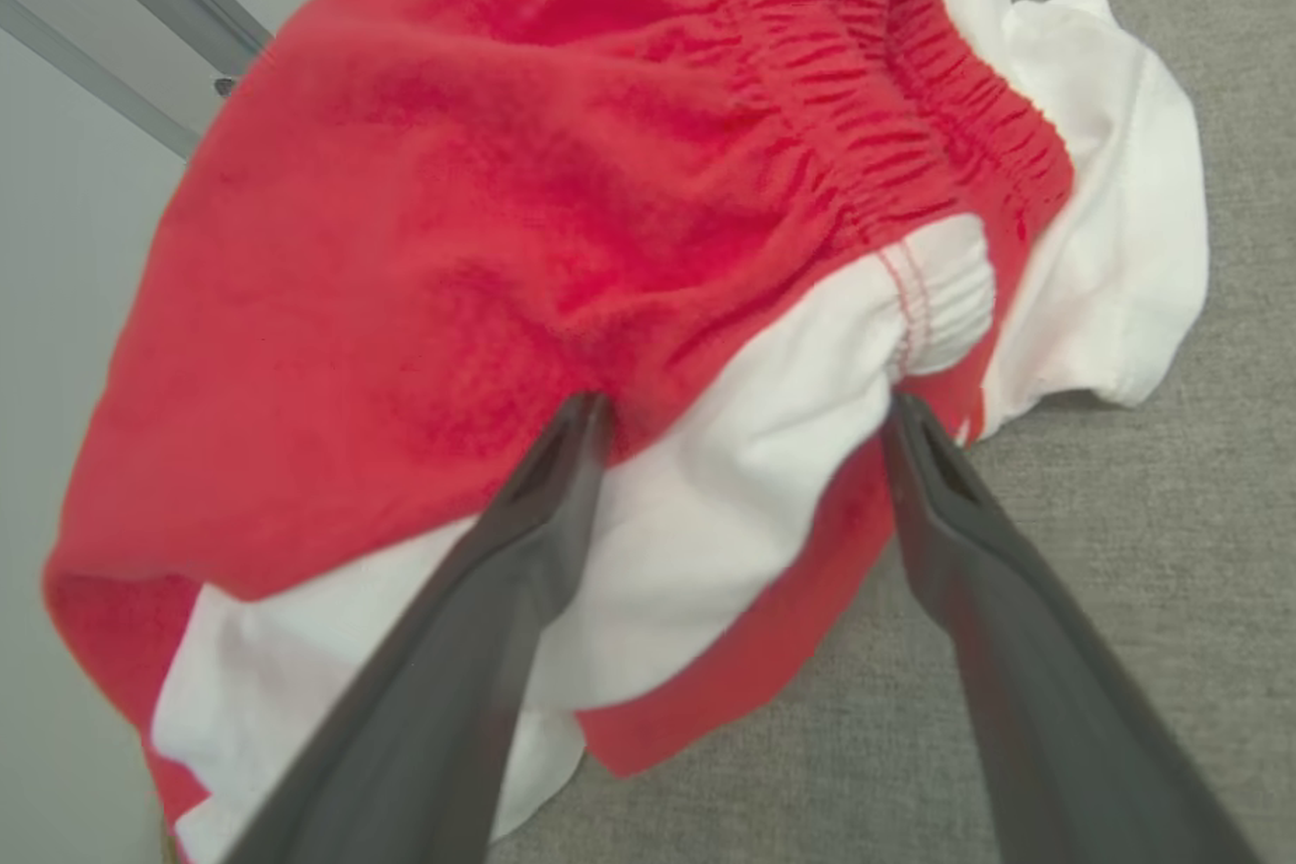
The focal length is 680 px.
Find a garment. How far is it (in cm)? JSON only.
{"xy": [526, 203], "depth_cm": 9.9}
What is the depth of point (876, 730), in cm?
12.4
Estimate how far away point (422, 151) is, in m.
0.10
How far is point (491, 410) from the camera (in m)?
0.10
